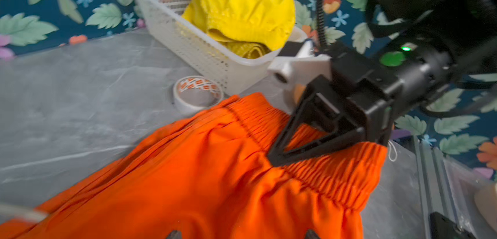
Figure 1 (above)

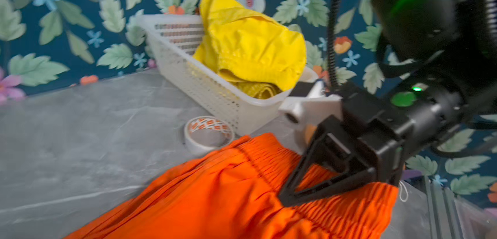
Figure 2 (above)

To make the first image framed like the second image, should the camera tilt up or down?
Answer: Up.
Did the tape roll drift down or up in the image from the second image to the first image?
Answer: Up.
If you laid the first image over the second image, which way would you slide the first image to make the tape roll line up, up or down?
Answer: Down.
